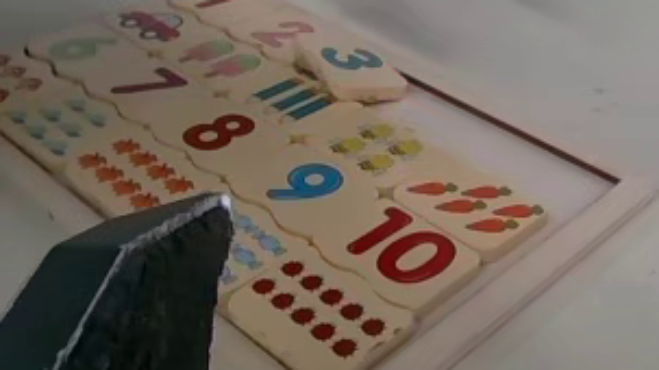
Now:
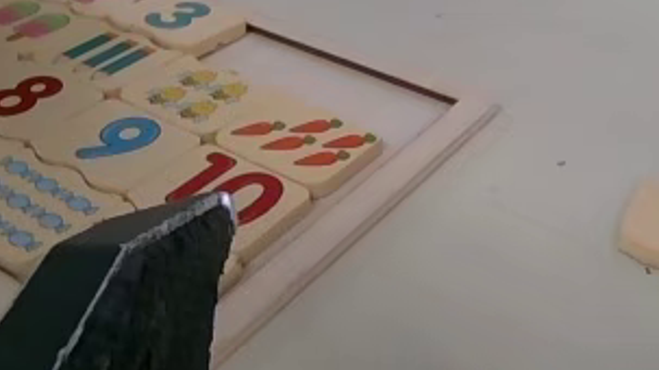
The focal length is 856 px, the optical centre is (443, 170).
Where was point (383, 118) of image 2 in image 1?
[550, 191]
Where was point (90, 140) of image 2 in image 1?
[279, 182]
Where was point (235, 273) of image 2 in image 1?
[411, 328]
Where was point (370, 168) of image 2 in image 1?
[536, 239]
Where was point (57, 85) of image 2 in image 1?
[249, 125]
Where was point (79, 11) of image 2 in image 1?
[268, 55]
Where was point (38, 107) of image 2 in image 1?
[232, 145]
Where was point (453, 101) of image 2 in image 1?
[616, 180]
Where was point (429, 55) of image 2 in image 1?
[591, 130]
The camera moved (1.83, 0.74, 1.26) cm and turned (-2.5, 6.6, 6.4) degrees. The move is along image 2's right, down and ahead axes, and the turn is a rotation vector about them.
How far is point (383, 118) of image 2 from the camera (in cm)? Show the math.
In image 1: (550, 191)
Lens distortion: small
Corrected for the turn = (550, 191) rotated by (2.5, -6.6, -6.4) degrees = (451, 147)
Disparity in x = 451 - 383 = 68 px
Pixels from centre = 451 - 443 = 8 px
Depth = (focal length * move right - pixels from centre * move ahead) / disparity = (856 * 1.83 - 8 * 1.26) / 68 = (1566.48 - 10.08) / 68 = 1556.4 / 68 = 22.9 cm
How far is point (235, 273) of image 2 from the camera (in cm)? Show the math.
In image 1: (411, 328)
Lens distortion: small
Corrected for the turn = (411, 328) rotated by (2.5, -6.6, -6.4) degrees = (328, 299)
Disparity in x = 328 - 235 = 93 px
Pixels from centre = 328 - 443 = -115 px
Depth = (focal length * move right - pixels from centre * move ahead) / disparity = (856 * 1.83 - (-115) * 1.26) / 93 = (1566.48 - (-144.9)) / 93 = 1711.38 / 93 = 18.4 cm
